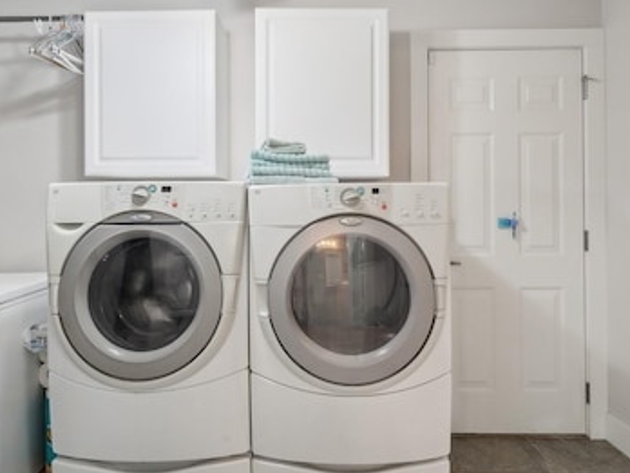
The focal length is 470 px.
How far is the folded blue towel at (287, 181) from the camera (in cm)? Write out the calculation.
Edges: (247, 180), (337, 180)
Real size ≈ 33.4 cm
Size in the image = 337 - 247 = 90 px
Depth = focal length * real size / size in the image = 470 * 33.4 / 90 = 174.4 cm
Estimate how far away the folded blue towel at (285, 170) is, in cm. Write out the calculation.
Edges: (249, 170), (330, 170)
Real size ≈ 30.4 cm
Size in the image = 330 - 249 = 81 px
Depth = focal length * real size / size in the image = 470 * 30.4 / 81 = 176.4 cm
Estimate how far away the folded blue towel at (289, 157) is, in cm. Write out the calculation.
Edges: (250, 156), (329, 160)
Real size ≈ 30.0 cm
Size in the image = sqrt((329 - 250)^2 + (160 - 156)^2) = 79 px
Depth = focal length * real size / size in the image = 470 * 30.0 / 79 = 178.5 cm
